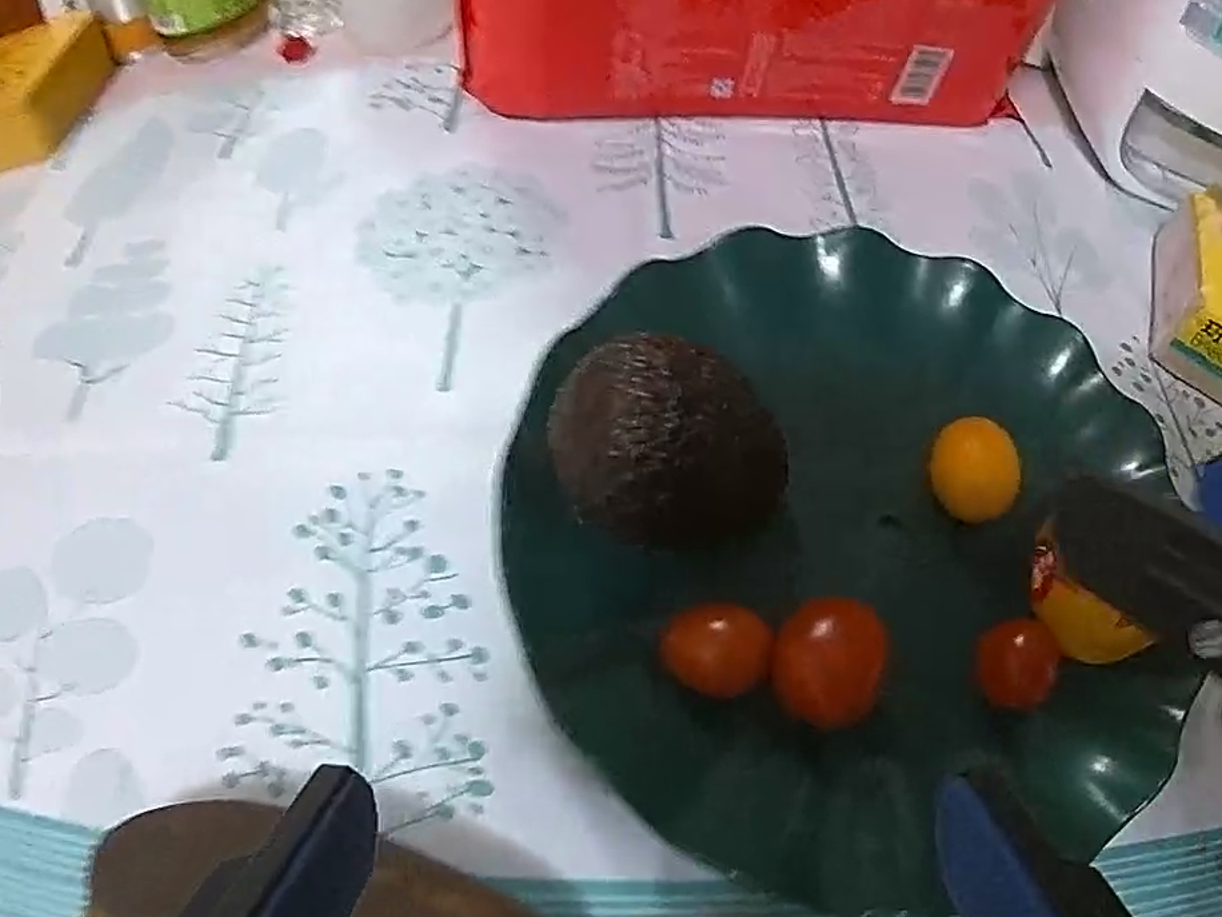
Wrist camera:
Q: Is the breadth of the red tomato seen at x=833, y=648 smaller than 6.6 cm?
A: yes
Q: how wide would u say the avocado is
I need it in centimeters.
A: 6
Q: Give the depth of the avocado relative to the camera. I need it in centimeters.
A: 21
